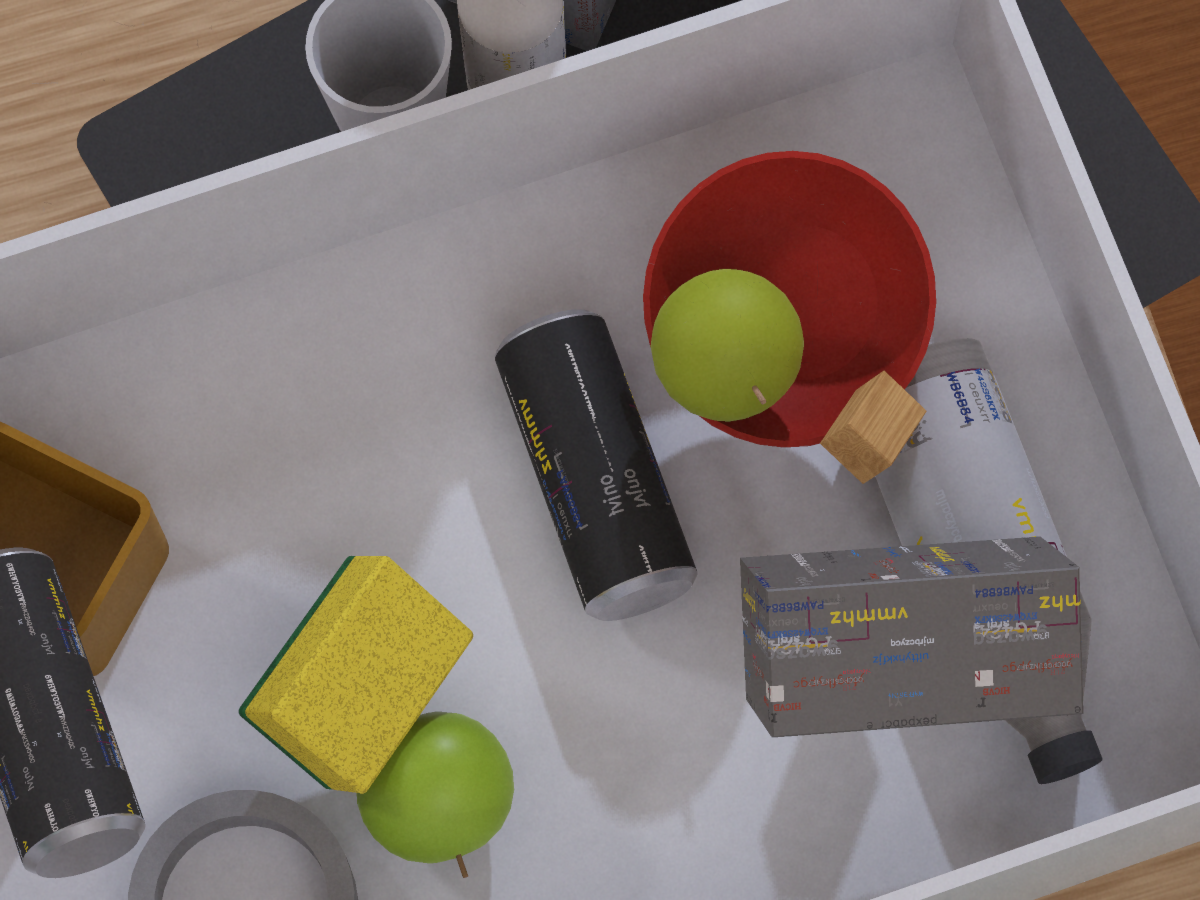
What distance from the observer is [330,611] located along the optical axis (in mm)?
1583

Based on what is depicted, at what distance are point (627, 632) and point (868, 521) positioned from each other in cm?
12.1

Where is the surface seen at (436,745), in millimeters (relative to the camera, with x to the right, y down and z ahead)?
(-70, 127, 1587)

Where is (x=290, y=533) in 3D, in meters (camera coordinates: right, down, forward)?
(-0.141, 0.038, 1.684)

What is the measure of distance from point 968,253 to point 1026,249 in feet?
0.089

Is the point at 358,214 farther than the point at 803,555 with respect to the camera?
Yes

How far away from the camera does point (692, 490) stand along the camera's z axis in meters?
1.688

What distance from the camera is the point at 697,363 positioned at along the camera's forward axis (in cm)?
158.4

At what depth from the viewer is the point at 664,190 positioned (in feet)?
5.676

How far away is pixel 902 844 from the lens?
164.0 cm

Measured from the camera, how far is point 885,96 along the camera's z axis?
1.742 metres

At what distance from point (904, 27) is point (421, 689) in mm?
388

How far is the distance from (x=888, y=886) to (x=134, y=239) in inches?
17.28

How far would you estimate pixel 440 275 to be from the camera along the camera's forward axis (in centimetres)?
171.9

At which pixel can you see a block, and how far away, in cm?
(873, 427), 157.8 cm

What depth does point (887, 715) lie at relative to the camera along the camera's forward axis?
5.001 ft

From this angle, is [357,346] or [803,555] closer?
[803,555]
